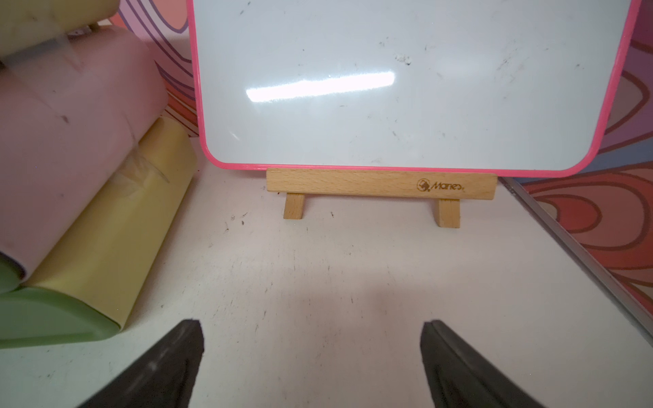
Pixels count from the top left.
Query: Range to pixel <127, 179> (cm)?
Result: 18.7 cm
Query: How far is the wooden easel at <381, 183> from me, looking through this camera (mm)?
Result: 209 mm
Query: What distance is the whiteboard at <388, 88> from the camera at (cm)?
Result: 20.1 cm
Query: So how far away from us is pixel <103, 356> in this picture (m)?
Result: 0.159 m
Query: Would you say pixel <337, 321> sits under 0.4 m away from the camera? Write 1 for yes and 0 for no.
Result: 1
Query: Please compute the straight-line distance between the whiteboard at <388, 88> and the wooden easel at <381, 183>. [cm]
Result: 7.8 cm
